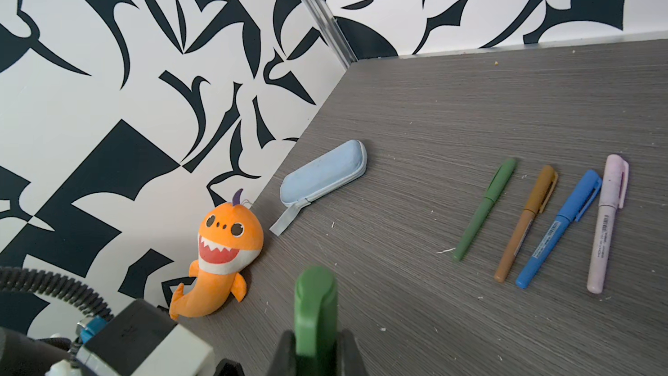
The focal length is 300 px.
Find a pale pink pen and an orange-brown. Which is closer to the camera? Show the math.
Pale pink pen: pixel (606, 222), depth ≈ 28.6 cm
Orange-brown: pixel (527, 222), depth ≈ 32.8 cm
Depths: 28.6 < 32.8
Closer: pale pink pen
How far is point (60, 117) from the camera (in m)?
0.505
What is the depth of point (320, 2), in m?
0.727
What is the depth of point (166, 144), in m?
0.615
